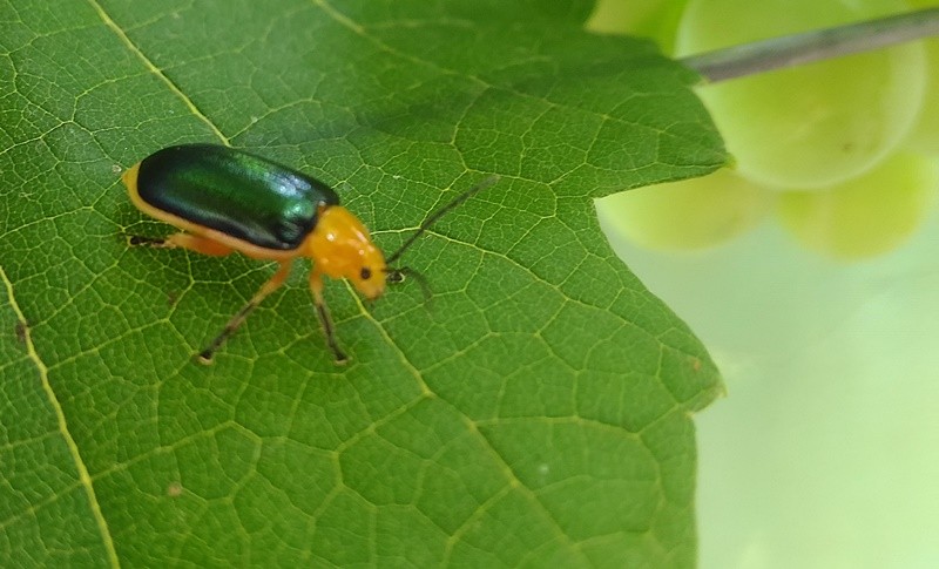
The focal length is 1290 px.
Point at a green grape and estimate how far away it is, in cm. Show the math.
Location: (686, 211)
Endpoints: (600, 219), (767, 203)
Span in pixels = √((767 - 600)² + (219 - 203)²) = 168 px
Physical span ≈ 1.1 cm
Distance from the camera = focal length × physical span / span in pixels = 1290 × 1.1 / 168 = 8.4 cm
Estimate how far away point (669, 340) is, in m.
0.060
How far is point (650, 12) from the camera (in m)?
0.082
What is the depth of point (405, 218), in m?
0.065
